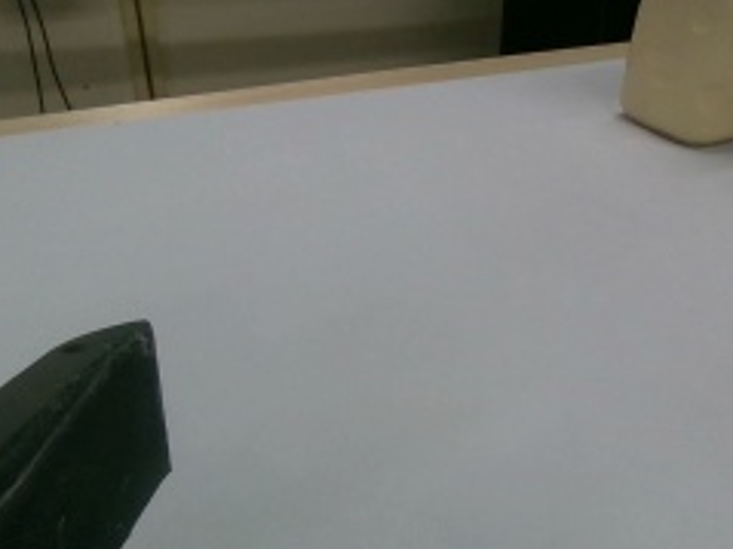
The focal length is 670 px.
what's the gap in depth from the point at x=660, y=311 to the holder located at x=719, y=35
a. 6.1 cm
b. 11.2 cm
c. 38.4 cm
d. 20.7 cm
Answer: b. 11.2 cm
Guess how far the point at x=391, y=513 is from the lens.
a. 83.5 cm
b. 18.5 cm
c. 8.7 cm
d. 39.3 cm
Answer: b. 18.5 cm
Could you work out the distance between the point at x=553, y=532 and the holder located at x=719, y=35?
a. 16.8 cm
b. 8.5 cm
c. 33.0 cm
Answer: c. 33.0 cm
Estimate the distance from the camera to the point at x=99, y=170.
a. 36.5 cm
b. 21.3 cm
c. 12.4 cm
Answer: a. 36.5 cm
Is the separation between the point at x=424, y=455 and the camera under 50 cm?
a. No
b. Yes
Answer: b. Yes
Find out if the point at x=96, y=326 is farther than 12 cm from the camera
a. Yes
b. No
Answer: a. Yes
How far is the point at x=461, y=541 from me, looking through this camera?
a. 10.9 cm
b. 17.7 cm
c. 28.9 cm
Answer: b. 17.7 cm
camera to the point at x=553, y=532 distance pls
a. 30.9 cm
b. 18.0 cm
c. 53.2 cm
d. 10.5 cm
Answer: b. 18.0 cm
